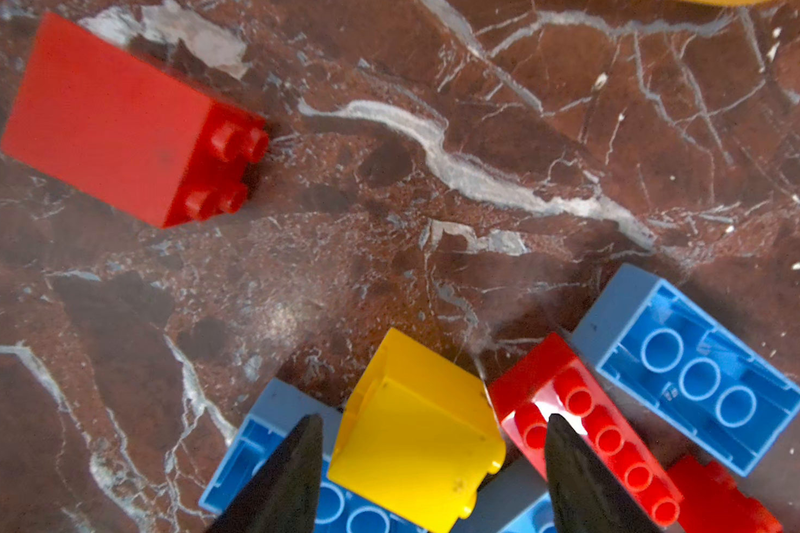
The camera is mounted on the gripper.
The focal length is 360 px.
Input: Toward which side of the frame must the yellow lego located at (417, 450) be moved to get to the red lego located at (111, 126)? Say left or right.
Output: left
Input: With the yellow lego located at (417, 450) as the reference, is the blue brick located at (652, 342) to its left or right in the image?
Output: right
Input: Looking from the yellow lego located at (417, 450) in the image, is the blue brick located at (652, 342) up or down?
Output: up
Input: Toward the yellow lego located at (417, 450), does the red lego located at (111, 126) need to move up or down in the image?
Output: down
